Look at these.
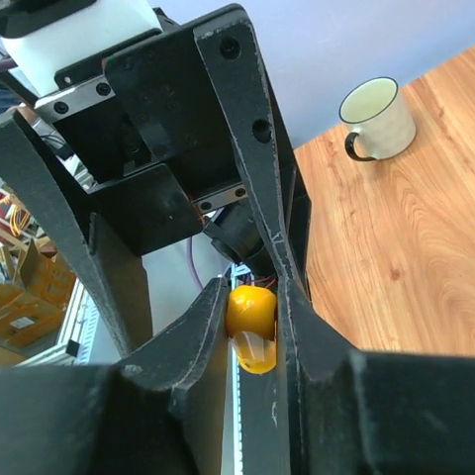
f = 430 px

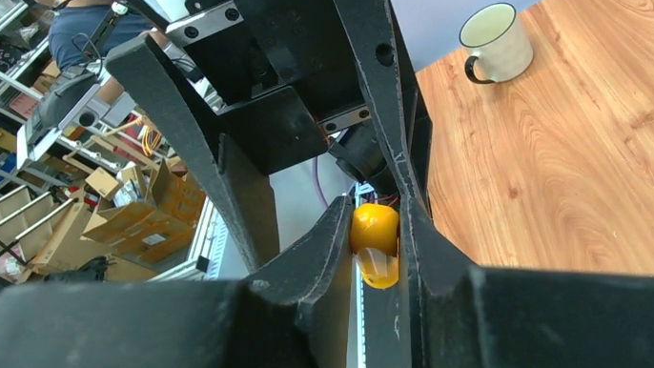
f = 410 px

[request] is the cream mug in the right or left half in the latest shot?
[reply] right
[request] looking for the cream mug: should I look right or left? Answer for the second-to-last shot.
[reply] right
